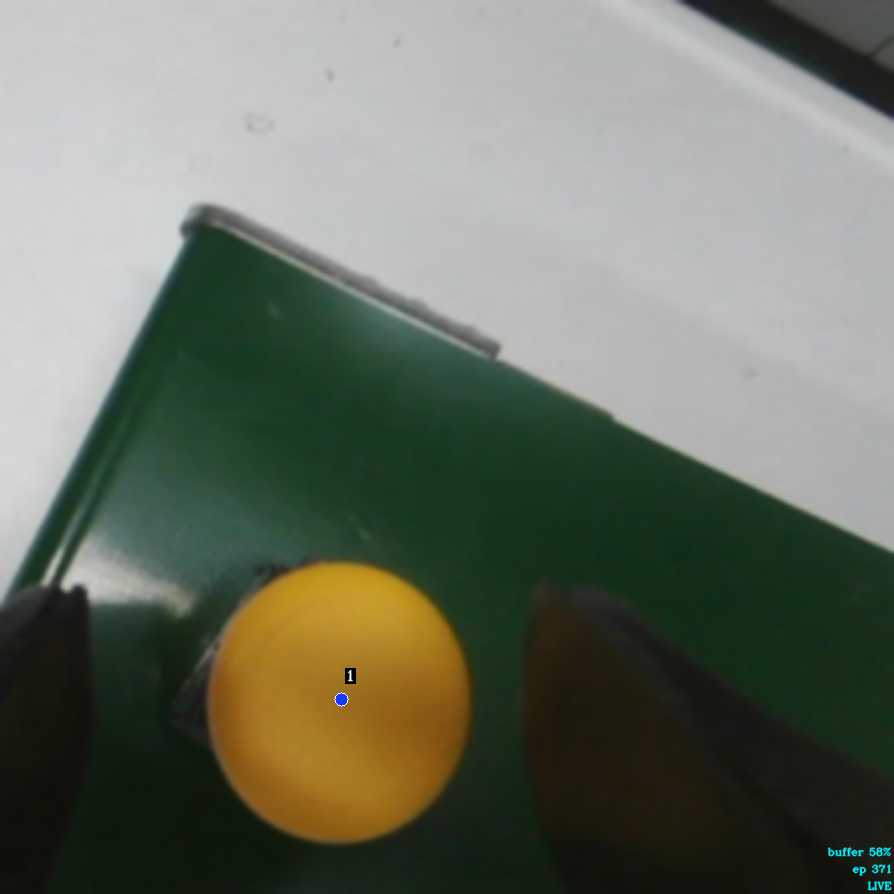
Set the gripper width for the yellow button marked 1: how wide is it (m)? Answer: 0.038 m
